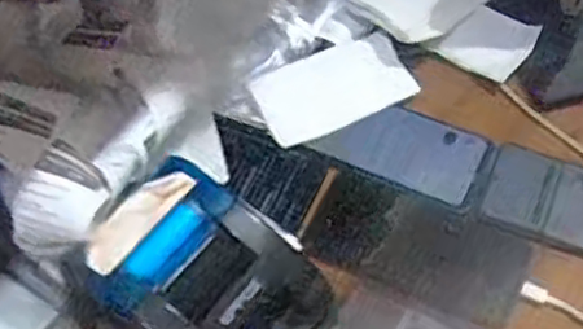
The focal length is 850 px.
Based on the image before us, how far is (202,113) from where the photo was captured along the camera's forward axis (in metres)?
0.688

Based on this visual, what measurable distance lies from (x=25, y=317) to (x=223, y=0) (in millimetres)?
296

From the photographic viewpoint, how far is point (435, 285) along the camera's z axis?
0.637m

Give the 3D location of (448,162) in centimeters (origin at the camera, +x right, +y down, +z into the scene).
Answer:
(12.9, -0.1, 69.1)

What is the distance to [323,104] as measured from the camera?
0.718 metres

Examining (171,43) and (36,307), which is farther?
(171,43)

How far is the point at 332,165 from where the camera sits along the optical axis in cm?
68.8

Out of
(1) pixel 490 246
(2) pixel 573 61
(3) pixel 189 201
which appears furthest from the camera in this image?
(2) pixel 573 61

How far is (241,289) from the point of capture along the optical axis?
0.587 meters

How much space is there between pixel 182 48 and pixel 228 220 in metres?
0.178

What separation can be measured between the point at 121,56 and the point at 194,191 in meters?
0.142

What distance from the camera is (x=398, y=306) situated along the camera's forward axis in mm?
623

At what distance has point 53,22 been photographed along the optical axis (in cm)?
66.1

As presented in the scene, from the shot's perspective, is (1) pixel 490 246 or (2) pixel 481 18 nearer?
(1) pixel 490 246

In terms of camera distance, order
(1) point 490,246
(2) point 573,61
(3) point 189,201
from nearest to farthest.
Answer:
1. (3) point 189,201
2. (1) point 490,246
3. (2) point 573,61

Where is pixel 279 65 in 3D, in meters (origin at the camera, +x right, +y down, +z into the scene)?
(-0.010, -0.084, 0.725)

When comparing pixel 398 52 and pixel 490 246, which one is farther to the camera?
pixel 398 52

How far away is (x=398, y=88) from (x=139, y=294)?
0.934 ft

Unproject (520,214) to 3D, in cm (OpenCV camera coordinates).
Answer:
(18.1, 4.0, 66.3)

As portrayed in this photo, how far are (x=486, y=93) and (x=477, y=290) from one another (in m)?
0.183

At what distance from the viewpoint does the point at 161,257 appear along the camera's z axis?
0.581 metres

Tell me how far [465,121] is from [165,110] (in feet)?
0.820

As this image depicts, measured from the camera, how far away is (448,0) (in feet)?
2.540
